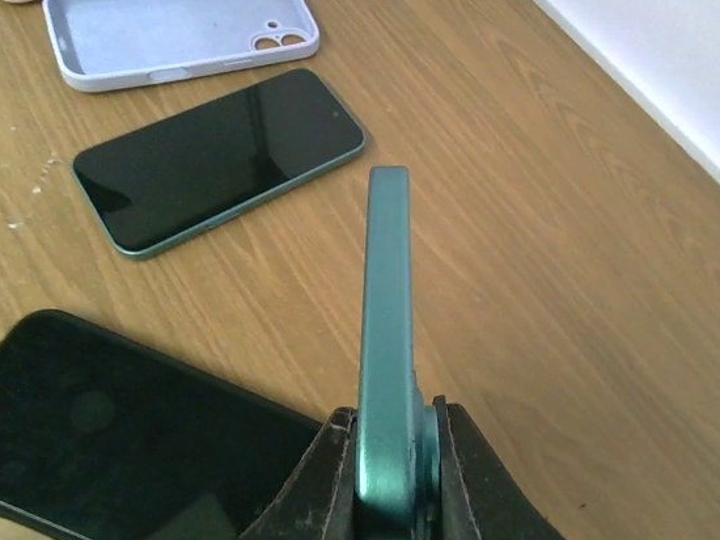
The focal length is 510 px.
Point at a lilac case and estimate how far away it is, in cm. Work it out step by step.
Pixel: (178, 28)
Endpoints: (52, 43), (311, 17)
Size in the image = sqrt((311 - 52)^2 + (43 - 17)^2) = 260 px
True size ≈ 15.2 cm
Distance from the camera = focal length * true size / size in the image = 510 * 15.2 / 260 = 29.8 cm
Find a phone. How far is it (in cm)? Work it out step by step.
Pixel: (161, 184)
Endpoints: (97, 213), (336, 99)
Size in the image = sqrt((336 - 97)^2 + (213 - 99)^2) = 265 px
True size ≈ 14.4 cm
Distance from the camera = focal length * true size / size in the image = 510 * 14.4 / 265 = 27.7 cm
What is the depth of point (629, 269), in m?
0.308
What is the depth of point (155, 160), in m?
0.268
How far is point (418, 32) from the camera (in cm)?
36.4
